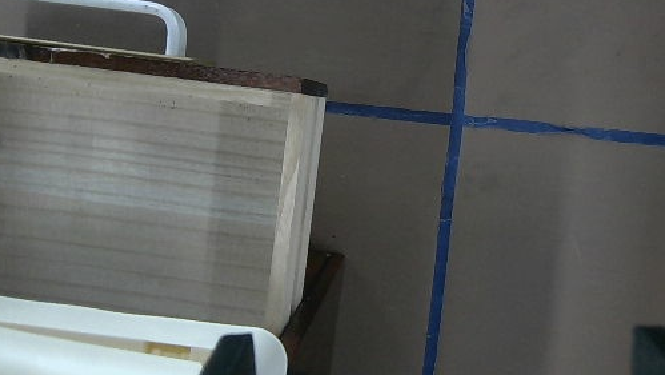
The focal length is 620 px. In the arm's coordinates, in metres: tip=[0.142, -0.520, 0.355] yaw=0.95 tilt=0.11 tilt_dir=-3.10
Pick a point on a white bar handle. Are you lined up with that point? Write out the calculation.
White bar handle: at (175, 27)
Going straight down, the gripper lands at: (438, 186)
Error right in the image ≈ -0.155 m
Error up in the image ≈ 0.115 m
Image right, in the arm's axes = (cos(yaw), sin(yaw)) = (cos(0.95), sin(0.95)) = (0.582, 0.813)
Image up, in the arm's axes = (-sin(yaw), cos(yaw)) = (-0.813, 0.582)
Move = error right · image right + error up · image up = -0.155 · (0.582, 0.813) + 0.115 · (-0.813, 0.582) = (-0.184, -0.059) m
Goal = tip + move = (0.142, -0.520) + (-0.184, -0.059) = (-0.042, -0.579) m
Distance to move = √((-0.184)² + (-0.059)²) = 0.193 m
Lined up (within 0.02 m)? 0.193 ≥ 0.02, so no
